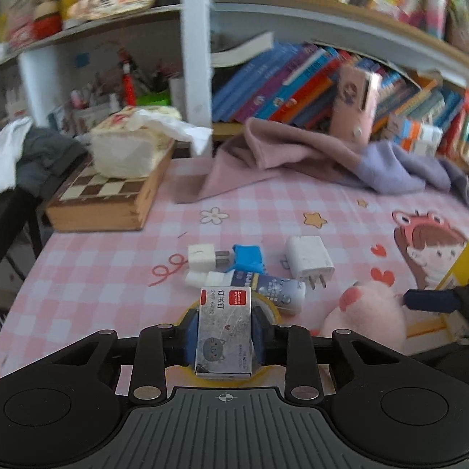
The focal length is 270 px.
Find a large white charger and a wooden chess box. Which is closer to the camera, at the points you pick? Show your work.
Large white charger: at (309, 260), depth ≈ 27.6 cm
Wooden chess box: at (104, 202), depth ≈ 31.5 cm
Depths: 27.6 < 31.5
Closer to the camera: large white charger
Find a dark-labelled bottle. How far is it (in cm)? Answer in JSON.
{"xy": [266, 287], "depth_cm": 24.5}
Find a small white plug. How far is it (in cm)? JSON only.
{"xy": [203, 256], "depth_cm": 28.1}
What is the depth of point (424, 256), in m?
0.316
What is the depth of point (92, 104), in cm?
54.3
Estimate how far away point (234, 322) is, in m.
0.138
